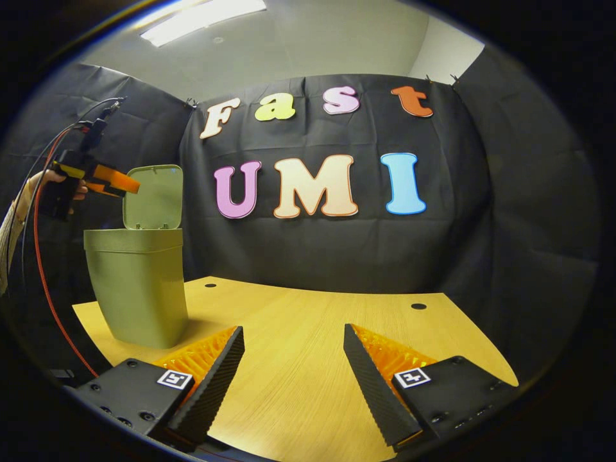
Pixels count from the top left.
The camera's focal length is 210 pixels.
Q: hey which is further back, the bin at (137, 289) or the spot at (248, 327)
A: spot at (248, 327)
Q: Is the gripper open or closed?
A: The gripper is open.
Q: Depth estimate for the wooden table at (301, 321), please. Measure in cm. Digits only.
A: 53.9
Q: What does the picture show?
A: A wide-angle view from a gripper over a wooden table with a green bin on the left, a hand holding another device beside it, and colorful letters on a black curtain behind.
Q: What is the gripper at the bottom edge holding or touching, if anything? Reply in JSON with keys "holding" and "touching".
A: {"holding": null, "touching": null}
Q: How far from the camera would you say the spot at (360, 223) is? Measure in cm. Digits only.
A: 79.3
